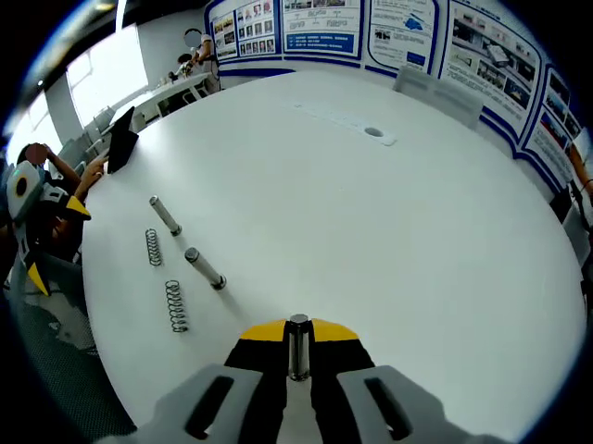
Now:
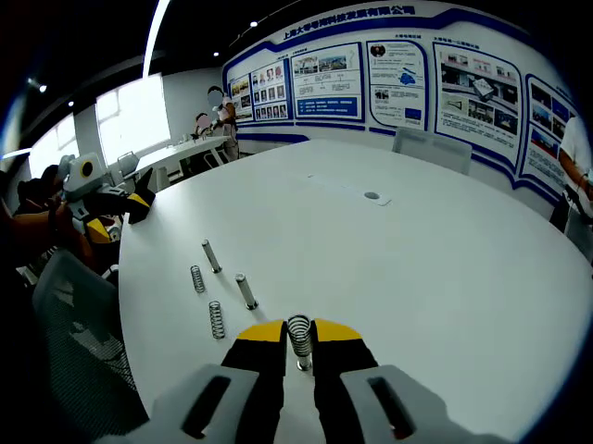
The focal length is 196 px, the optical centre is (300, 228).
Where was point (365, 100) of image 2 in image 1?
[363, 38]
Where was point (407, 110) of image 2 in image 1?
[409, 54]
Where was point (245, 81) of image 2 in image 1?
[229, 19]
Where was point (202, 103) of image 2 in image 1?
[180, 45]
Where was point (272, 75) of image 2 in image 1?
[260, 10]
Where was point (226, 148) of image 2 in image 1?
[207, 86]
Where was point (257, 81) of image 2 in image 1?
[242, 18]
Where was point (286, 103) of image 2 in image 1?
[274, 37]
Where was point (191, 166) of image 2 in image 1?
[169, 107]
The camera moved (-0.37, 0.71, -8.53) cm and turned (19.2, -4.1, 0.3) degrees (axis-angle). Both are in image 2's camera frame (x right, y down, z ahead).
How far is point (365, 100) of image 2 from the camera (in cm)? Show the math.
In image 1: (363, 38)
Lens distortion: too large to triangulate
Depth: about 180.8 cm
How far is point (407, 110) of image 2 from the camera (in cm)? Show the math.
In image 1: (409, 54)
Lens distortion: too large to triangulate
Depth: about 154.0 cm
